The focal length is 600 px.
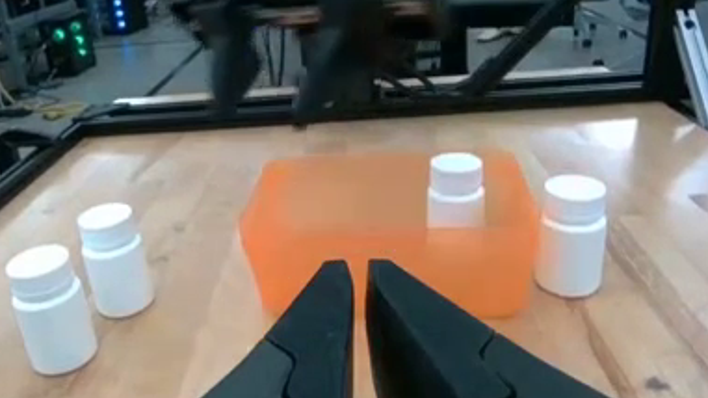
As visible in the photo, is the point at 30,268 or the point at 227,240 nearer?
the point at 30,268

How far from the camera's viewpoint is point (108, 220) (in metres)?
0.383

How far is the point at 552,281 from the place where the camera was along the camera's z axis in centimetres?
40.5

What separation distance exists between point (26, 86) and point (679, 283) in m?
4.278

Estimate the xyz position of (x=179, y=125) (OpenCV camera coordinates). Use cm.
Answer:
(-22.5, -9.4, 75.4)

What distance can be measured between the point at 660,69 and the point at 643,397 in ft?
1.695

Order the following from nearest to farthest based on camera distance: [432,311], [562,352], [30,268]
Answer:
[432,311] < [30,268] < [562,352]

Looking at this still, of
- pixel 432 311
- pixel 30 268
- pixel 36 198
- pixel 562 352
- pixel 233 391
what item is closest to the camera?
pixel 233 391

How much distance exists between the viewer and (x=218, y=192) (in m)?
0.580

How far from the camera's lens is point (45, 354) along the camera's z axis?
345 mm

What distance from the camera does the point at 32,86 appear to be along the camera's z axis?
3914 mm

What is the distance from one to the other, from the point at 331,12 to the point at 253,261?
15.3 cm

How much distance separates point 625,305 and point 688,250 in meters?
0.091

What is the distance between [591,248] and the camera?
1.282 ft

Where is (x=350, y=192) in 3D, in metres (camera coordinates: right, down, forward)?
(-0.004, -0.005, 0.472)

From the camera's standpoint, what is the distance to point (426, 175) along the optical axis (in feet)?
1.531

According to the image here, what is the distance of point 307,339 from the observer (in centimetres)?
7.5

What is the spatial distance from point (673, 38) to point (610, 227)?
34.5cm

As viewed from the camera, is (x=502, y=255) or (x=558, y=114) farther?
(x=558, y=114)

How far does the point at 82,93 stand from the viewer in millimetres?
3496

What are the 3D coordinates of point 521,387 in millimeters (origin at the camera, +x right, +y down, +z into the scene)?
(17, 19, 64)

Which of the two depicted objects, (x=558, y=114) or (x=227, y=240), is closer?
(x=227, y=240)

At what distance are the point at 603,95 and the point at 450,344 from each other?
0.739 metres
